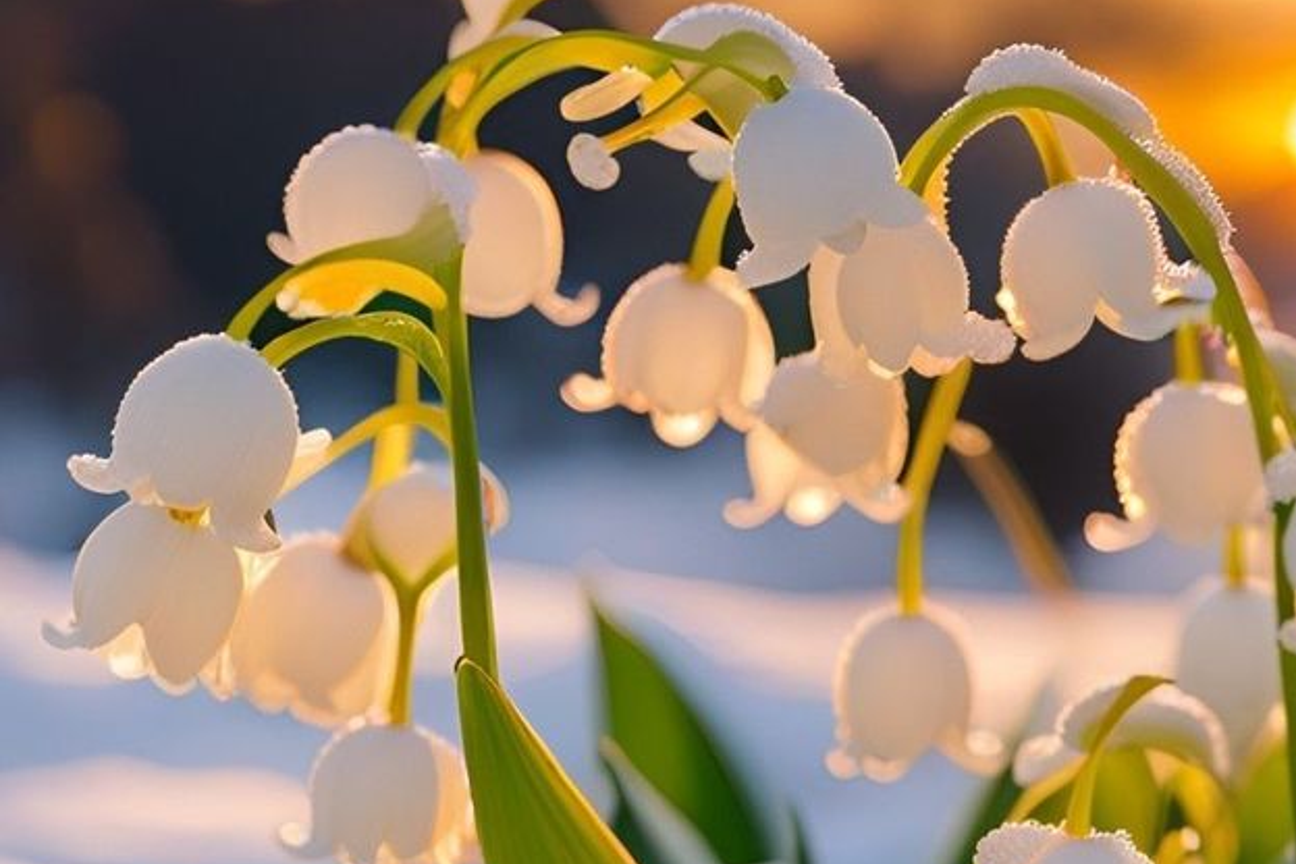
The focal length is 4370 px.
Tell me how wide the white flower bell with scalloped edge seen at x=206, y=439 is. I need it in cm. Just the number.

1.2

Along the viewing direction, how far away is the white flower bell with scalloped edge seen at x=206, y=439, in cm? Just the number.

20.5

